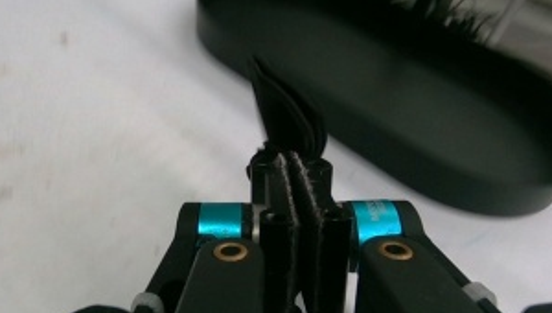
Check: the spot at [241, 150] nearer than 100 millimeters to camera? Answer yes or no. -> No
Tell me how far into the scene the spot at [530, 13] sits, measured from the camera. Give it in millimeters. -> 2279 millimeters
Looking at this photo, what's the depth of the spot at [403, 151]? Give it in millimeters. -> 225 millimeters
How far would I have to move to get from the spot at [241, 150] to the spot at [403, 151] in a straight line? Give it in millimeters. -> 91 millimeters
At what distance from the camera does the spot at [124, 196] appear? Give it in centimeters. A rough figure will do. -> 20 centimeters
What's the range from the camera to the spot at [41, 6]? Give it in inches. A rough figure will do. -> 12 inches
